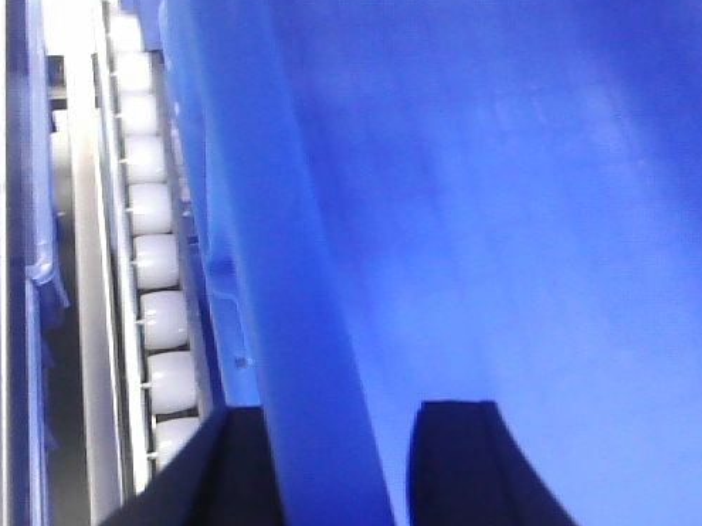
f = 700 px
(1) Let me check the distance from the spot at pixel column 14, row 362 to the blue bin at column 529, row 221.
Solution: around 0.244 m
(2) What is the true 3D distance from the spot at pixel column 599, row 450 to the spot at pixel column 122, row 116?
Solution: around 0.329 m
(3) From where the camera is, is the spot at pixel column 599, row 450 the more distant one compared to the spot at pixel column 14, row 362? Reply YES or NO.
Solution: NO
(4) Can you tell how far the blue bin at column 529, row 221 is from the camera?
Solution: around 0.309 m
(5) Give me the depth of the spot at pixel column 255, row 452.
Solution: around 0.097 m
